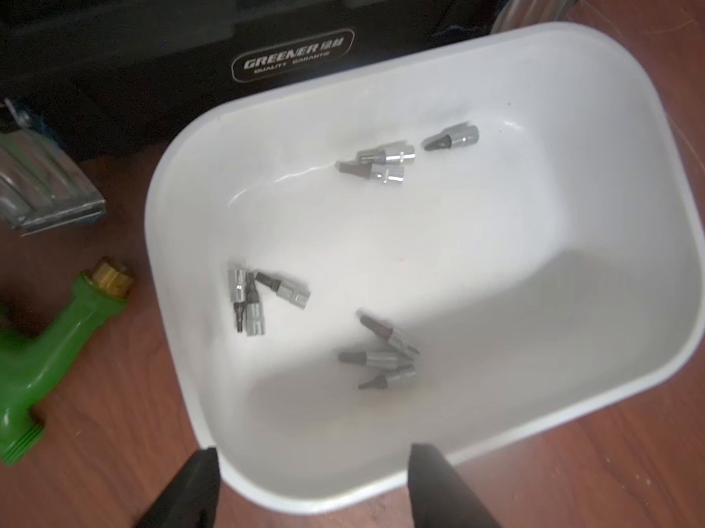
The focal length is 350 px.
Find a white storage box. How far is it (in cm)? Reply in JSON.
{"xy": [530, 256], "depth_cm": 22.1}
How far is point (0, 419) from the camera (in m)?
0.176
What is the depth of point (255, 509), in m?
0.203
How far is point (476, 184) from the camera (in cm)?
22.2
